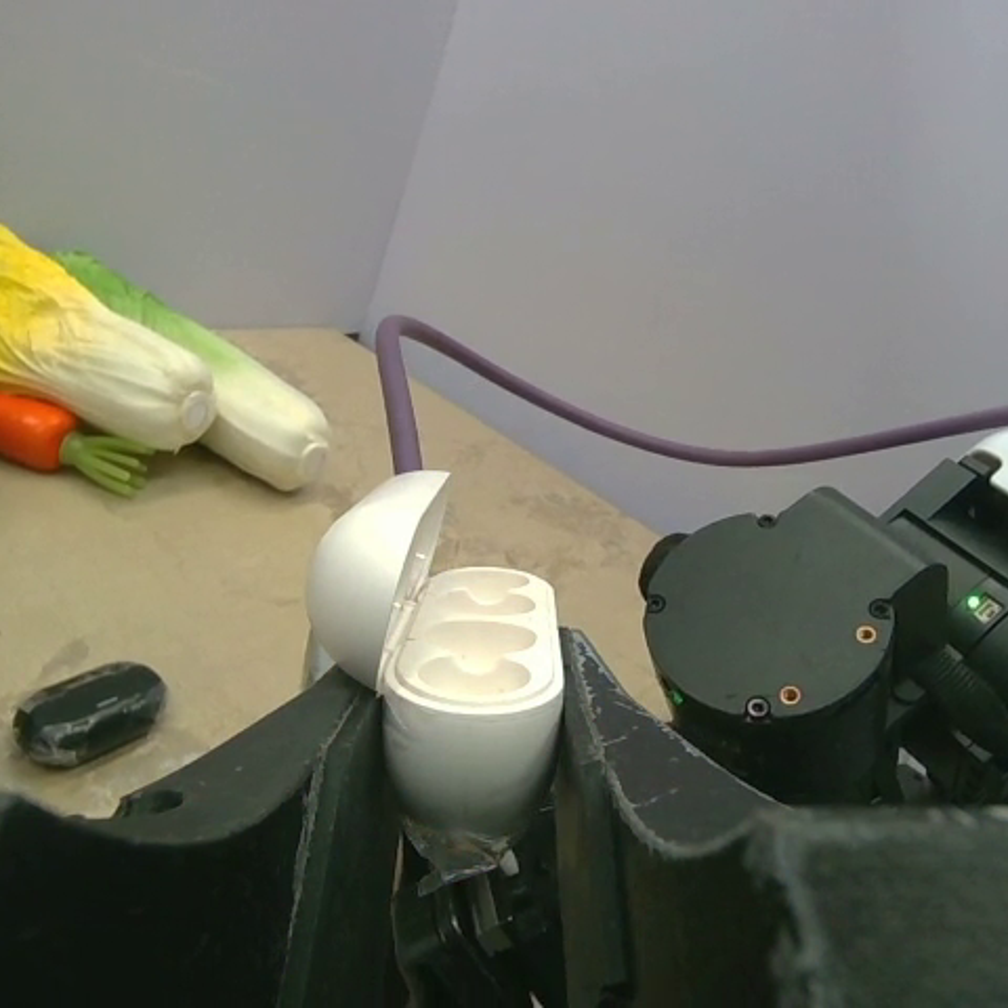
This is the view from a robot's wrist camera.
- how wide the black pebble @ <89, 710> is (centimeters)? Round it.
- 4 cm
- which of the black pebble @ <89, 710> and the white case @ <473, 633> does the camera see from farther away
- the black pebble
